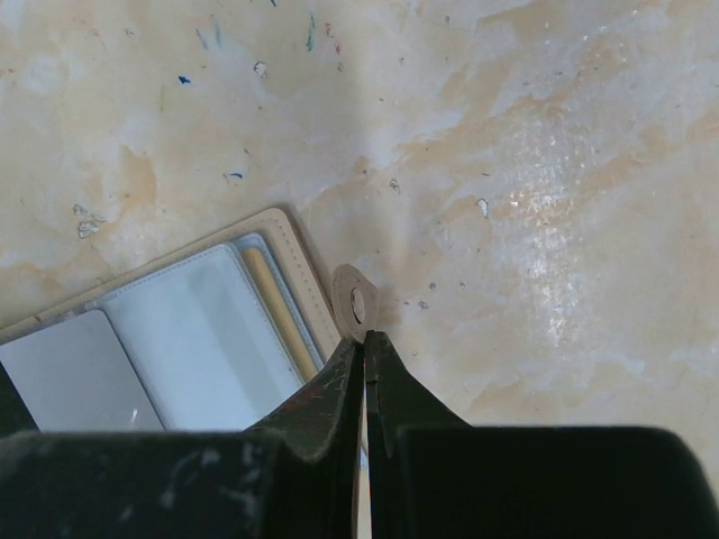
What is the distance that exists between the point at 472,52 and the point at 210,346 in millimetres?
133

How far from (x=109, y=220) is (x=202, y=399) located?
72mm

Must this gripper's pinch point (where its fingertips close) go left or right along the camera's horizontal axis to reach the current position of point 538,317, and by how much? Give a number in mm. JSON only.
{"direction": "right", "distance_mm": 60}

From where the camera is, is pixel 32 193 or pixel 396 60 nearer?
pixel 396 60

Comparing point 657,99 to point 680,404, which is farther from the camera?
point 680,404

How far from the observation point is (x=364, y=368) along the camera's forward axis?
11.2cm

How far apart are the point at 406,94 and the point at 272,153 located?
4.8 cm

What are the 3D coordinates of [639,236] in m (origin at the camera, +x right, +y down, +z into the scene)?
(0.094, -0.011, 0.157)

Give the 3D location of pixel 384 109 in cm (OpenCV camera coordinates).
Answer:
(0.8, -5.2, 15.6)

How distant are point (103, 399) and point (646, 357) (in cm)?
19.5

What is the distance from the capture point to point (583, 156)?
153mm

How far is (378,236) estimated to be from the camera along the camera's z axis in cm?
16.6

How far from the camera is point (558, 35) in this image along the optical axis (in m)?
0.15

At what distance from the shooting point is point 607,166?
15.3cm

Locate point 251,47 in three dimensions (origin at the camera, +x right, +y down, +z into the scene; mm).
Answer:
(-34, -71, 156)

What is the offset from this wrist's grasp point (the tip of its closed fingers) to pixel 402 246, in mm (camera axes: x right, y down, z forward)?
(12, -29, 17)

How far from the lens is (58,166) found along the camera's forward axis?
0.564 feet

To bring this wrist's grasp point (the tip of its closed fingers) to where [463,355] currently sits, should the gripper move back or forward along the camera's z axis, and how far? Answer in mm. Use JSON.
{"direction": "forward", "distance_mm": 25}

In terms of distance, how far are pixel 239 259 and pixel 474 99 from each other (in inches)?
3.74

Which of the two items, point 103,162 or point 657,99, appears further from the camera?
point 103,162

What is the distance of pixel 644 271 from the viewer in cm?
16.0

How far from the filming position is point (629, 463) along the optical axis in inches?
1.24

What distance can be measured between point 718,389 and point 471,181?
4.62 inches

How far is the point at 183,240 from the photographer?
174 mm

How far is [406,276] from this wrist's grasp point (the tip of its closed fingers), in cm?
3.1
